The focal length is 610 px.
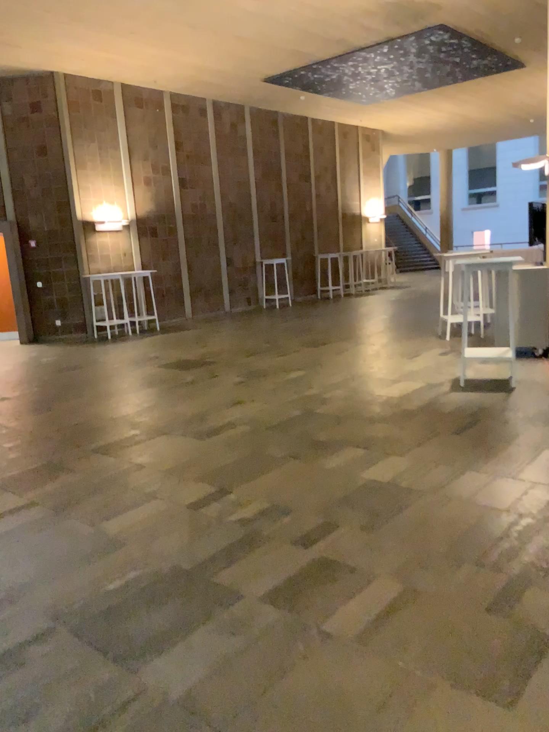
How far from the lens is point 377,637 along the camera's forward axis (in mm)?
2252

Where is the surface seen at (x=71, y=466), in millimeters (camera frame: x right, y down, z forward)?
(-1431, 767, 4309)

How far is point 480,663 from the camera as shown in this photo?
208 centimetres

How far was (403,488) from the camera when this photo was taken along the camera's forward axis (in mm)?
3541

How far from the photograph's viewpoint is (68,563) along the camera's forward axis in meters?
2.93

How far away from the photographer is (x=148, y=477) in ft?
13.1

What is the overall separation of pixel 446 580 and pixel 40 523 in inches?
87.4

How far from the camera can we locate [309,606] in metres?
2.48

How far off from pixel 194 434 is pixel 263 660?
274 cm

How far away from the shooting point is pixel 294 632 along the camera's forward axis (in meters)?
2.32

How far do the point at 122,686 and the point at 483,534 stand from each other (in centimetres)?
178

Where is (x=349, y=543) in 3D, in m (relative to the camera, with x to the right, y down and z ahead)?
(0.37, 0.90, 2.96)

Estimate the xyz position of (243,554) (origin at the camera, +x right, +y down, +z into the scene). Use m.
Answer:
(-0.15, 0.94, 2.92)

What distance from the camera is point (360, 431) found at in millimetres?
4621

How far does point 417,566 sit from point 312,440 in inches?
72.8

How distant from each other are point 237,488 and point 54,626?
4.76ft

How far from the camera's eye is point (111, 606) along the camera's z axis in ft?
8.36
